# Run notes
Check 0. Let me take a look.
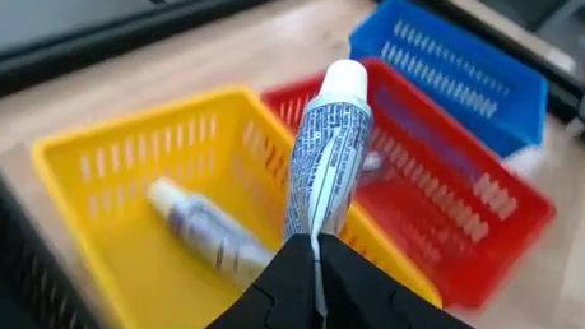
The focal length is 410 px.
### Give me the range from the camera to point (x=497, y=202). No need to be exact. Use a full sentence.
From where the picture was taken, point (x=497, y=202) is about 26 centimeters away.

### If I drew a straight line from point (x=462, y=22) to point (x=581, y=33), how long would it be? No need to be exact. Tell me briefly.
The distance separating point (x=462, y=22) and point (x=581, y=33) is roughly 329 centimeters.

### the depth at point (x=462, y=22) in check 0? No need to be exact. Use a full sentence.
Point (x=462, y=22) in check 0 lies at roughly 50 centimeters from the camera.

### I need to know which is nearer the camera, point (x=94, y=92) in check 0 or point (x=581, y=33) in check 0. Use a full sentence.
In the comparison between point (x=94, y=92) in check 0 and point (x=581, y=33) in check 0, the closer to the camera is point (x=94, y=92) in check 0.

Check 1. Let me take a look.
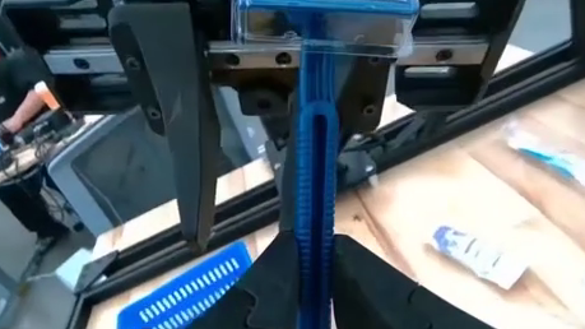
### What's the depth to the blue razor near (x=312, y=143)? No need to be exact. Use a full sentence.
The blue razor near (x=312, y=143) has a depth from the camera of 10 centimeters.

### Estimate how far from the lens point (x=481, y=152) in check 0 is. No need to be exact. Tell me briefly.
Point (x=481, y=152) in check 0 sits 26 centimeters from the camera.

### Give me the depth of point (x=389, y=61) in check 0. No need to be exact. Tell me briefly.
The depth of point (x=389, y=61) in check 0 is 40 centimeters.

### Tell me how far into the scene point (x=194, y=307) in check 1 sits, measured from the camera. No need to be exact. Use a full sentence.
Along the camera's viewing axis, point (x=194, y=307) in check 1 is 44 centimeters out.

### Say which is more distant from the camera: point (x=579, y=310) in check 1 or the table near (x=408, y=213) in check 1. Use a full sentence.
Between point (x=579, y=310) in check 1 and the table near (x=408, y=213) in check 1, the more distant from the lens is the table near (x=408, y=213) in check 1.

